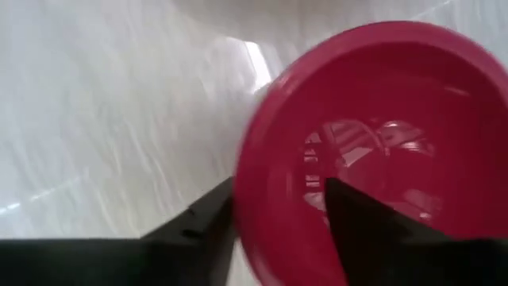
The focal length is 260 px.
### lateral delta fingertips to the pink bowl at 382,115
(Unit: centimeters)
Right 4.6cm

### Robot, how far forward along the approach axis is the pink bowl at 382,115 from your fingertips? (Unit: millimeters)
15mm

